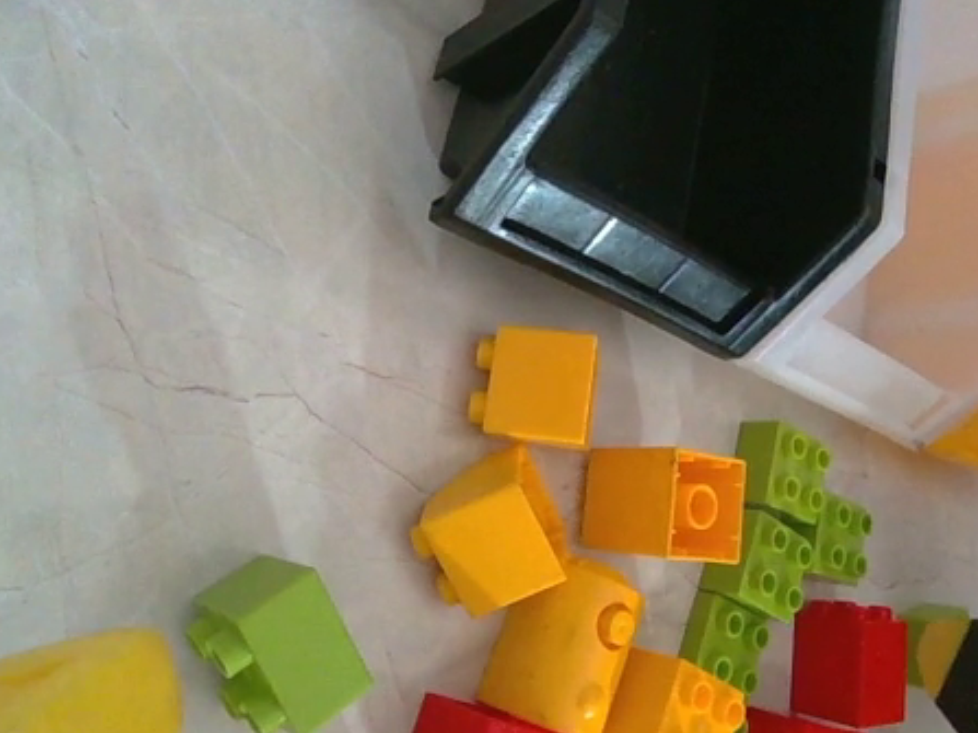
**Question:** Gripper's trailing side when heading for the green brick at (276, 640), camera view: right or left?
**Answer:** Right

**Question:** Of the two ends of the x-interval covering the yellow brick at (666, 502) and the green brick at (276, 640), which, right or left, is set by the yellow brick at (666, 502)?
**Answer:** Right

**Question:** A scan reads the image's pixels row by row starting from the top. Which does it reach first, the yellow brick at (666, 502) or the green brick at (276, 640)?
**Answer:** The yellow brick

